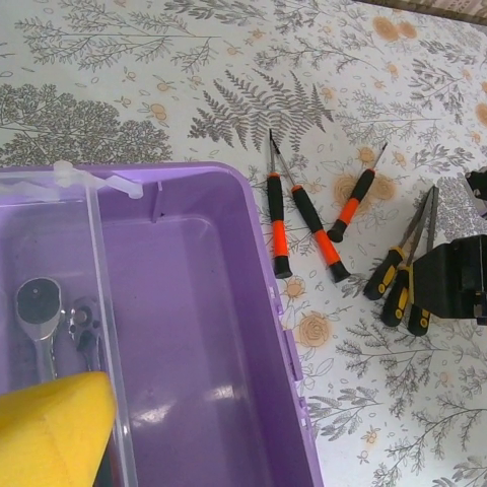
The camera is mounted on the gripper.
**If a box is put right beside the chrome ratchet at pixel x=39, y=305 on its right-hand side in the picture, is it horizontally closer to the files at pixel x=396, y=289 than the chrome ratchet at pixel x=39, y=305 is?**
Yes

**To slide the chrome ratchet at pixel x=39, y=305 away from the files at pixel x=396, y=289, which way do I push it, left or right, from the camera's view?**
Left

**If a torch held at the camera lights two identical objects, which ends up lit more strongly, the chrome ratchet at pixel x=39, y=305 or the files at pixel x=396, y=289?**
The chrome ratchet

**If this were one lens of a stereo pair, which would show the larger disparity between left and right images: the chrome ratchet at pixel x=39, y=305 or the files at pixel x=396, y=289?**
The chrome ratchet

